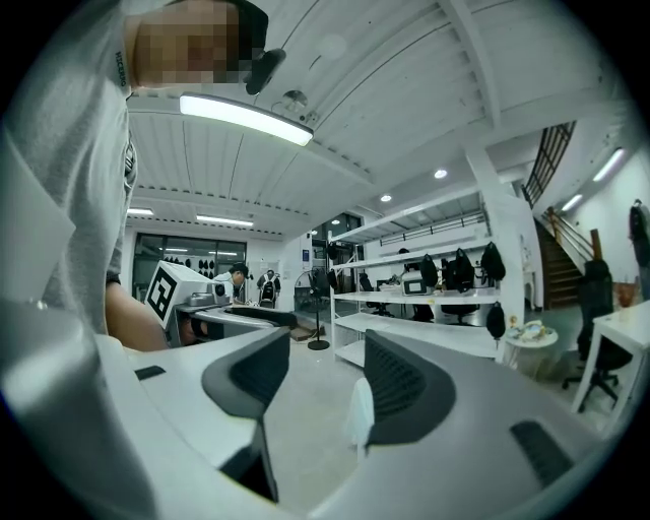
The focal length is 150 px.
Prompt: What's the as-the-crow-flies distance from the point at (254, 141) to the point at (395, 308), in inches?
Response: 168.6 in.

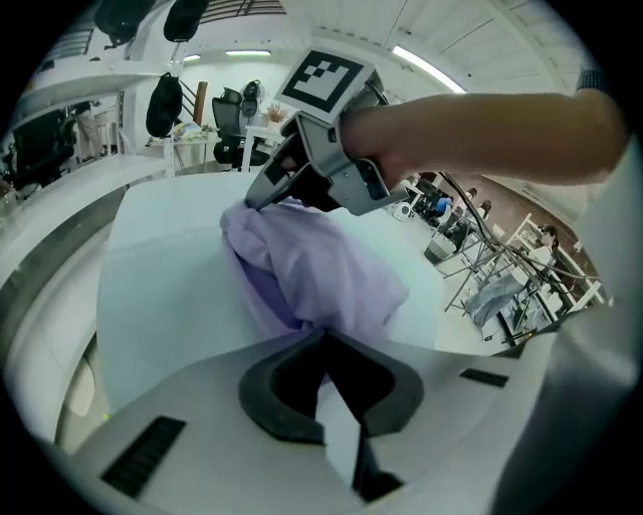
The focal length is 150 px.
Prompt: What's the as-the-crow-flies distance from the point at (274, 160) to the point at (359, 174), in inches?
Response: 3.2 in.

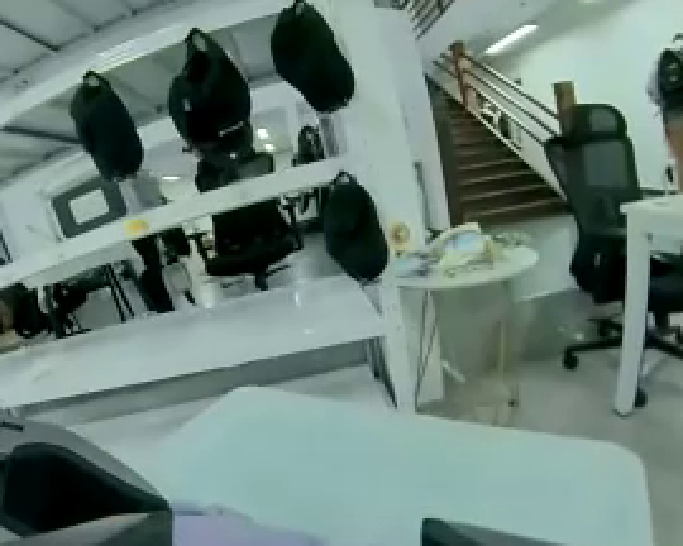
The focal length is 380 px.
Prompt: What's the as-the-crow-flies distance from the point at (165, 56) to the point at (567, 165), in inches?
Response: 60.9 in.

